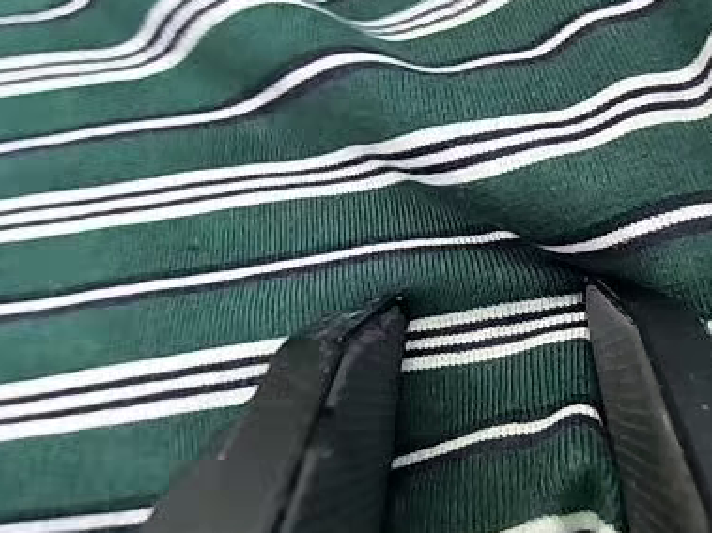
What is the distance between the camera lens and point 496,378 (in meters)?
0.090

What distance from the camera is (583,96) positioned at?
0.094 metres

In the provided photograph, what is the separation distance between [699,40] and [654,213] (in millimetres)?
30

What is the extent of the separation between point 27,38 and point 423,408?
129 mm

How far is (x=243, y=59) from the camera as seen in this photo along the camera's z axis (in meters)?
0.119

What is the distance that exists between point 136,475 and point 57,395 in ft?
0.075

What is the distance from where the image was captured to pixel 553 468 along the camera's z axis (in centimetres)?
7.8

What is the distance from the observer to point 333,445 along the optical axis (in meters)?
0.066

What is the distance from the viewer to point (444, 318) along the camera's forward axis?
0.097 meters

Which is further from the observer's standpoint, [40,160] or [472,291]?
[40,160]

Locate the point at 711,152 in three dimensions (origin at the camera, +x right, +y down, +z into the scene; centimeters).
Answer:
(5.5, -1.8, 8.1)

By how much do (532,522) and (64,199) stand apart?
10.8 centimetres

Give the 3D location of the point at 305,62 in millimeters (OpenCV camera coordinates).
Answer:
(-9, -39, 113)

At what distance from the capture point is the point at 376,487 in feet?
0.252

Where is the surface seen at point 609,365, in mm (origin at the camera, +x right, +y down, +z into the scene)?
(35, 14, 74)

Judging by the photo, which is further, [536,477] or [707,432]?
[536,477]

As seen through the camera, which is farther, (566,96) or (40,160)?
(40,160)

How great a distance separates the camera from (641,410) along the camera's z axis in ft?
0.200

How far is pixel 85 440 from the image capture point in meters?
0.105

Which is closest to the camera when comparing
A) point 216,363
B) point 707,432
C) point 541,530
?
point 707,432

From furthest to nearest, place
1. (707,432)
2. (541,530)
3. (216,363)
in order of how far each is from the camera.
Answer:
1. (216,363)
2. (541,530)
3. (707,432)

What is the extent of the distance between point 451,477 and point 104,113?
104 millimetres

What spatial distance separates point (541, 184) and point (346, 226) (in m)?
0.036
